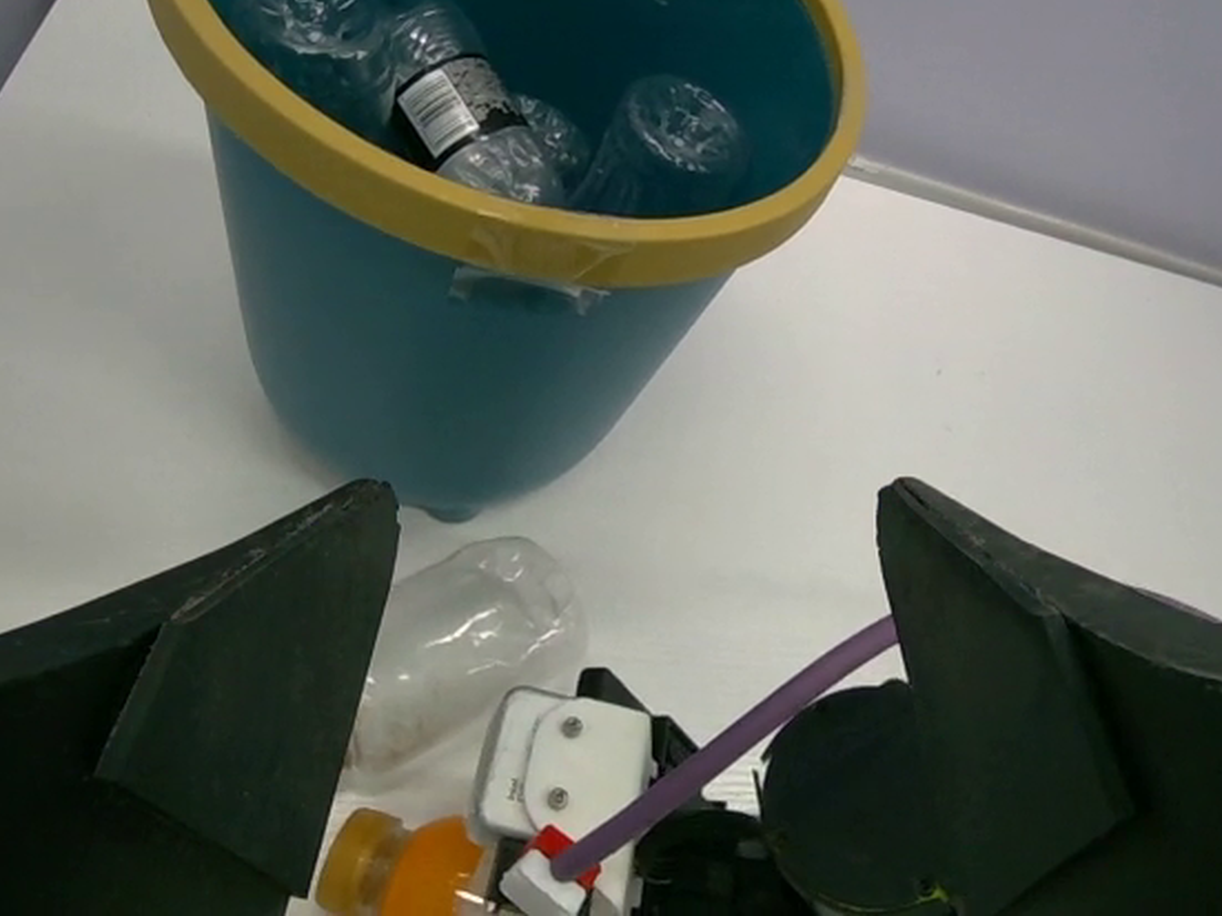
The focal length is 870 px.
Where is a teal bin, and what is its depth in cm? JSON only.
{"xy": [402, 362], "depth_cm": 32.3}
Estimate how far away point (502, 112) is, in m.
0.380
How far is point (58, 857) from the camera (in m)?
0.070
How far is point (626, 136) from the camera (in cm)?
36.9
